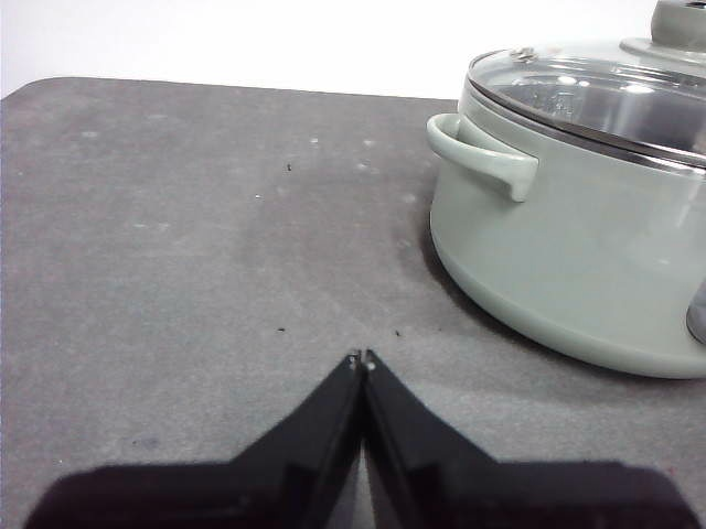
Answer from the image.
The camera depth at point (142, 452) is 233 millimeters.
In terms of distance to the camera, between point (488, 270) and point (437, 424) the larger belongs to point (488, 270).
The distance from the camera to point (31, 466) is 222 millimeters.
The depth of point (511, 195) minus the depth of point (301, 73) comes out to -480 millimeters.
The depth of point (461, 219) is 309 millimeters.
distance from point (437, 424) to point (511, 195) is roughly 196 millimeters
